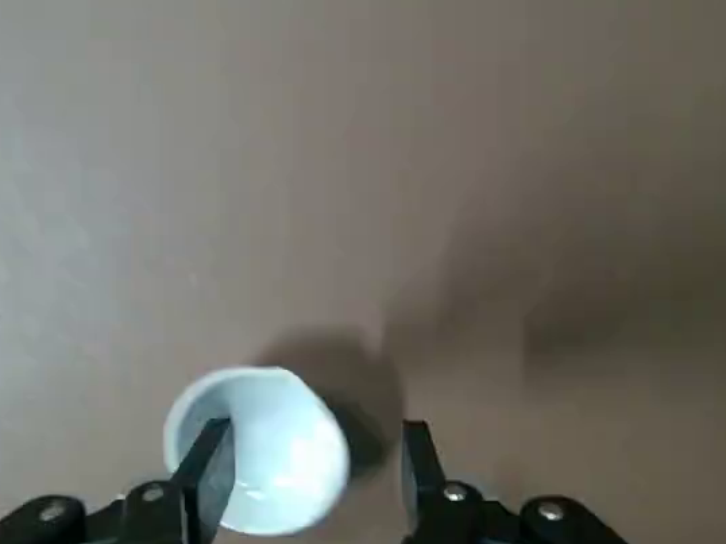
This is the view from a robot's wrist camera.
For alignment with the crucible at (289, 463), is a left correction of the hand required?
Yes.
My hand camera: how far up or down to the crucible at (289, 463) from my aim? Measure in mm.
Down by 29 mm.
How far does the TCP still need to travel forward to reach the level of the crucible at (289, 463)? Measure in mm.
41 mm.
